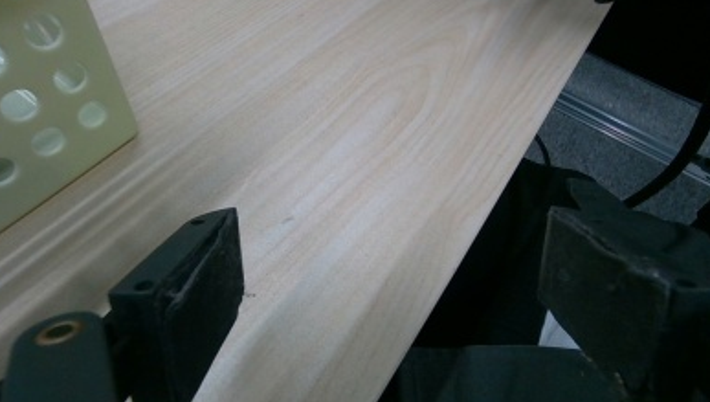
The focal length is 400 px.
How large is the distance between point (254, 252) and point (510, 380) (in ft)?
0.490

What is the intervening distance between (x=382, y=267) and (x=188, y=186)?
7.6 cm

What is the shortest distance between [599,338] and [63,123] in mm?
151

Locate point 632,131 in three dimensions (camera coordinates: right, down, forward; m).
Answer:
(0.755, -0.190, 1.065)

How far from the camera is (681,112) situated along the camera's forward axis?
1146mm

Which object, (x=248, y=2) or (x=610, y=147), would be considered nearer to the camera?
(x=248, y=2)

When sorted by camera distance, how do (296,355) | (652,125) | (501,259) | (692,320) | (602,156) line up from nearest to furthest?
(692,320) < (296,355) < (501,259) < (602,156) < (652,125)

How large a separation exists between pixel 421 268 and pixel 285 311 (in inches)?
1.88

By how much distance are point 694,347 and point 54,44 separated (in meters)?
0.153

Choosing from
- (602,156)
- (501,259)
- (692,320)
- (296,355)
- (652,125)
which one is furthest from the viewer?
(652,125)

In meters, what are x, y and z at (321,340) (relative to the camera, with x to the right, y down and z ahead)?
(-0.010, 0.042, 0.121)

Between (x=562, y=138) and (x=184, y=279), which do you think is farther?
(x=562, y=138)

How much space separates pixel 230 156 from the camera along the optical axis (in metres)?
0.154

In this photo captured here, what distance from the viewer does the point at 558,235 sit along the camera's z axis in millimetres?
87

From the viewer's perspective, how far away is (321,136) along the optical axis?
0.541ft

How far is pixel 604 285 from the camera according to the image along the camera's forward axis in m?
0.073

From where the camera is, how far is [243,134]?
160mm

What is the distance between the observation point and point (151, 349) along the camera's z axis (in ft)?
0.197

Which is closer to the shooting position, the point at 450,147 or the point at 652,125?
the point at 450,147

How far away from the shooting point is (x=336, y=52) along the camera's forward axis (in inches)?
7.72

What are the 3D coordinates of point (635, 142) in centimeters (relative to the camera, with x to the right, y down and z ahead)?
(75.1, -15.7, 104.5)

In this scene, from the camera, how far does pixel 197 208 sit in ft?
0.460

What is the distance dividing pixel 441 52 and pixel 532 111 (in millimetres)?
56
